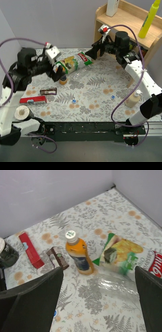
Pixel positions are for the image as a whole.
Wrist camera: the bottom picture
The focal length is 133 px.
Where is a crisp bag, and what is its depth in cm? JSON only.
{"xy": [126, 254], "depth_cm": 44.4}
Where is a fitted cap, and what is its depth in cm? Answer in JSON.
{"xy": [71, 234], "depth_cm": 35.7}
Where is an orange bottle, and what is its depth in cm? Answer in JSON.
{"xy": [78, 254], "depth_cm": 39.2}
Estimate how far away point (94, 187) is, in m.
0.796
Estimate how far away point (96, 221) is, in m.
0.674
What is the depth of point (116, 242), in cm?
48.0
